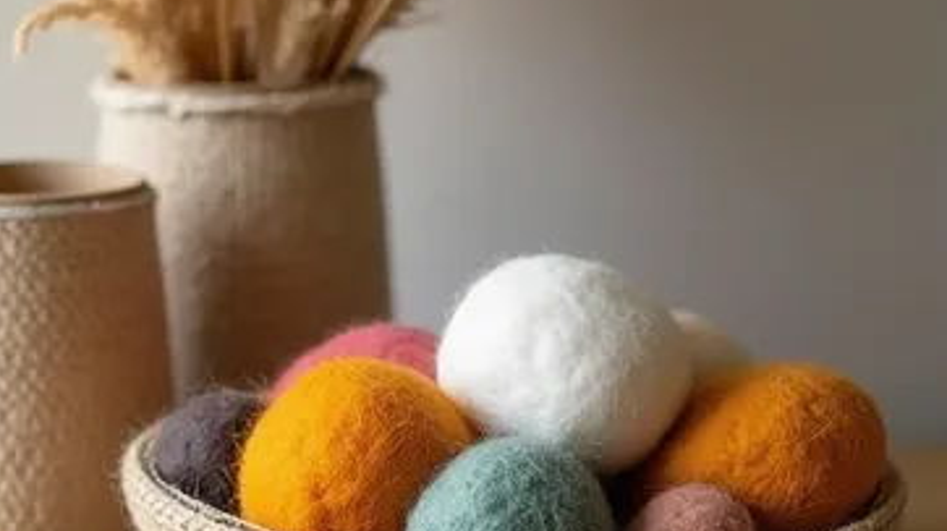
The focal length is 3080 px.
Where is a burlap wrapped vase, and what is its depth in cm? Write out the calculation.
Position in the image: (257, 215)
Edges: (218, 87), (296, 354)
Span in the image = √((296 − 218)² + (354 − 87)²) = 278 px
Real span ≈ 10.9 cm
Distance = focal length × real span ÷ span in the image = 3080 × 10.9 ÷ 278 = 120.8 cm
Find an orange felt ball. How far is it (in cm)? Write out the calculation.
Position in the image: (775, 448)
Edges: (660, 445), (885, 448)
Span in the image = √((885 − 660)² + (448 − 445)²) = 225 px
Real span ≈ 7.3 cm
Distance = focal length × real span ÷ span in the image = 3080 × 7.3 ÷ 225 = 99.9 cm
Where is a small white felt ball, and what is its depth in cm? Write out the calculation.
Position in the image: (566, 359)
Edges: (451, 317), (684, 401)
Span in the image = √((684 − 451)² + (401 − 317)²) = 248 px
Real span ≈ 8.0 cm
Distance = focal length × real span ÷ span in the image = 3080 × 8.0 ÷ 248 = 99.4 cm
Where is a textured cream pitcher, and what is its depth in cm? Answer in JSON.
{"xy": [11, 346], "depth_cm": 112.4}
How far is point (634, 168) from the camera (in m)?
1.348
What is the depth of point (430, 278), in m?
1.362
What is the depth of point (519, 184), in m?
1.348
